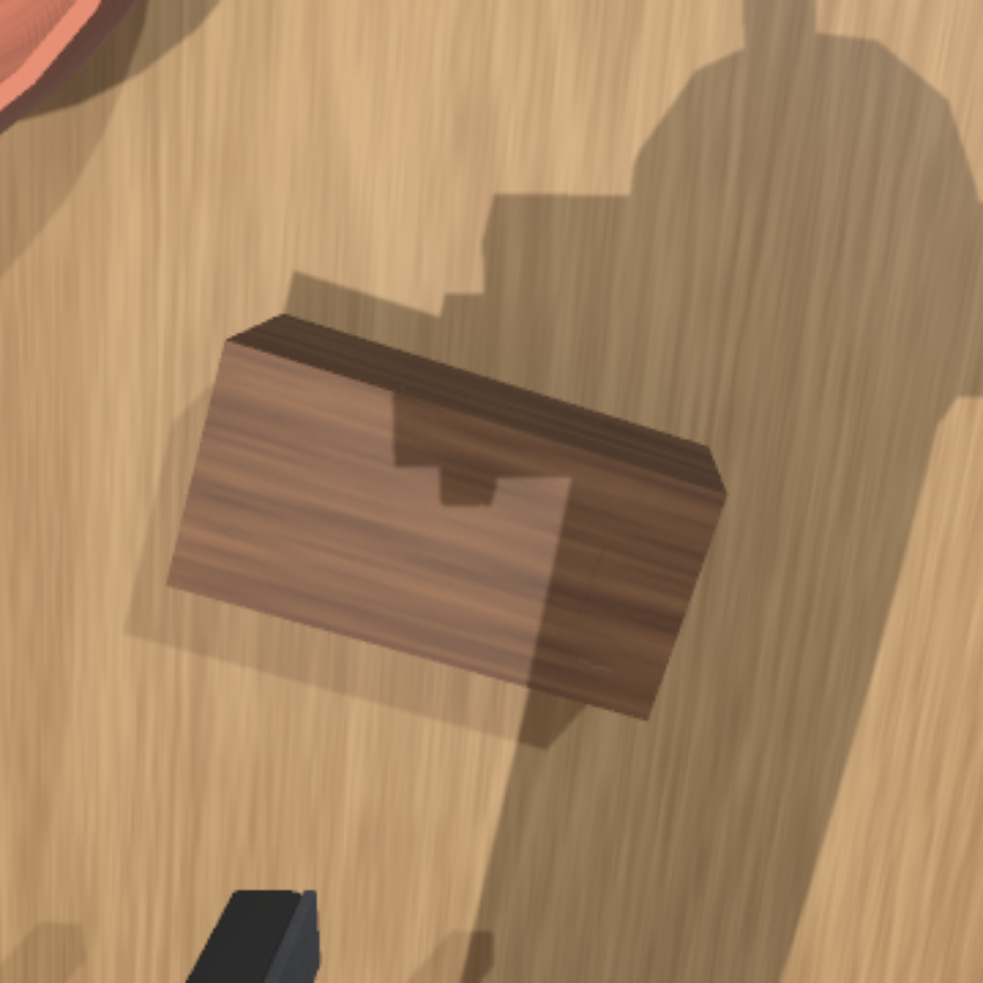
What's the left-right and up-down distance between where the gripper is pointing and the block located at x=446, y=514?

Shift 4.6 cm left and 1.3 cm up.

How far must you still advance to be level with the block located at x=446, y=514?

11.7 cm.

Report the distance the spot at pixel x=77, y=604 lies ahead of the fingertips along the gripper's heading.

Roughly 15.7 cm ahead of the tips.

